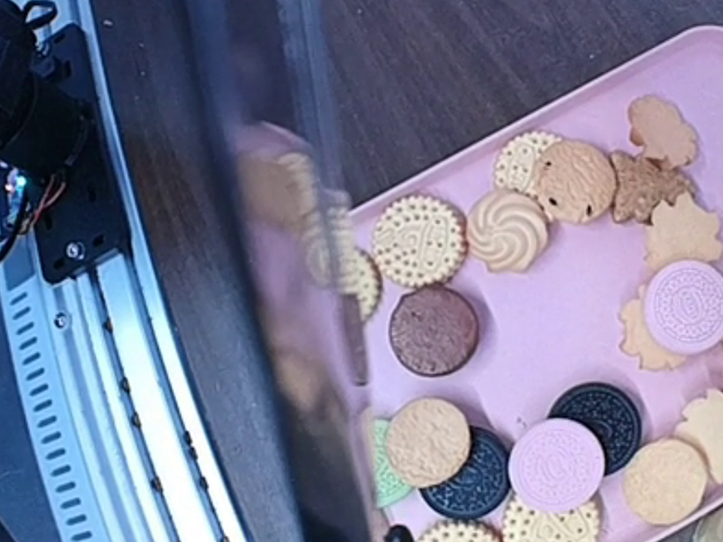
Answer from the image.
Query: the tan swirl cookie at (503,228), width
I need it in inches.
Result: 1.5 in
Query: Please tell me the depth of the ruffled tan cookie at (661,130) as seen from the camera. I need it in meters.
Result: 0.290 m
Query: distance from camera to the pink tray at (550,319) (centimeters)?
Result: 29.6 cm
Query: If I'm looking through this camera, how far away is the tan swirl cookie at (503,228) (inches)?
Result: 11.7 in
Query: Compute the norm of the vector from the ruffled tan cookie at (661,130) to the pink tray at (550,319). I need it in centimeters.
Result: 11.1 cm
